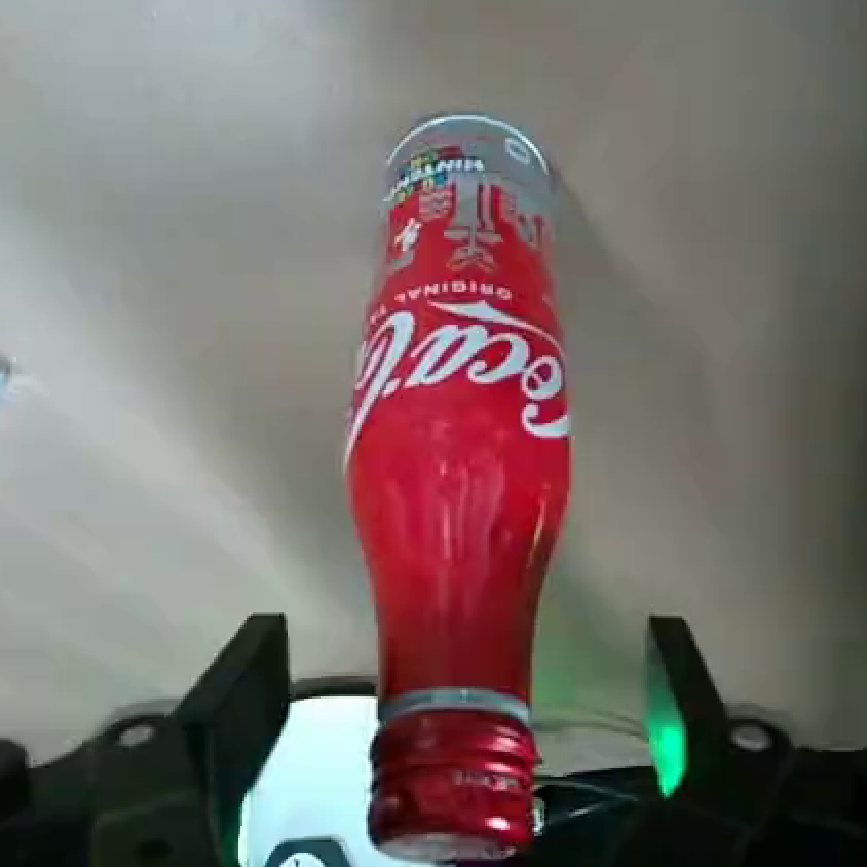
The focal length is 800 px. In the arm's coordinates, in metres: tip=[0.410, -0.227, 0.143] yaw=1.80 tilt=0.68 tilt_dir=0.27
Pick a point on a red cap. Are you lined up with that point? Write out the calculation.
Red cap: pixel (453, 785)
Where the gripper would land, going straight down: (479, 211)
Offset right in the picture: about -0.002 m
Offset up in the picture: about 0.014 m (measured in the arm's xy plane; from this camera angle, the point appears below the landing spot)
Picture right, in the arm's axes = (cos(yaw), sin(yaw)) = (cos(1.80), sin(1.80)) = (-0.227, 0.974)
Picture up, in the arm's axes = (-sin(yaw), cos(yaw)) = (-0.974, -0.227)
Move = offset right * picture right + offset up * picture up = -0.002 * (-0.227, 0.974) + 0.014 * (-0.974, -0.227) = (-0.013, -0.005) m
Goal = tip + move = (0.410, -0.227) + (-0.013, -0.005) = (0.397, -0.232) m
Length of the move = sqrt((-0.013)^2 + (-0.005)^2) = 0.014 m
Lined up (within 0.02 m)? 0.014 < 0.02, so yes
